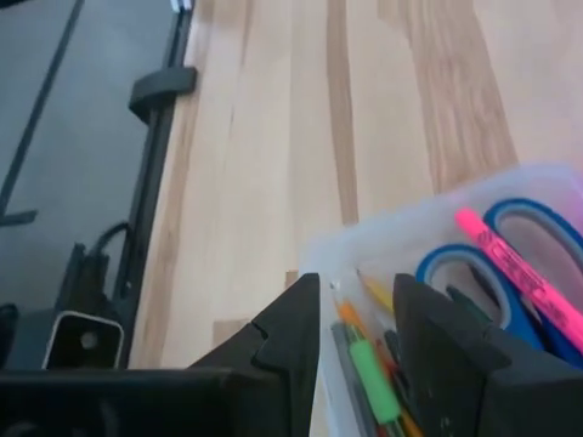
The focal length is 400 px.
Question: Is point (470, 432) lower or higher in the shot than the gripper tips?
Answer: lower

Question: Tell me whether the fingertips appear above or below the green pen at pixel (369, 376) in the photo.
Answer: above

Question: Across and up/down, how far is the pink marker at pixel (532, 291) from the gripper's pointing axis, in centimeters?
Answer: 7.7 right / 2.8 down

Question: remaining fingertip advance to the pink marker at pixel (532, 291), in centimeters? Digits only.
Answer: 4.6

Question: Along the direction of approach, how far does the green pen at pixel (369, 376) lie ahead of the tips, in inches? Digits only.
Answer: 1.9

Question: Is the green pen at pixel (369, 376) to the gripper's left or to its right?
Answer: right

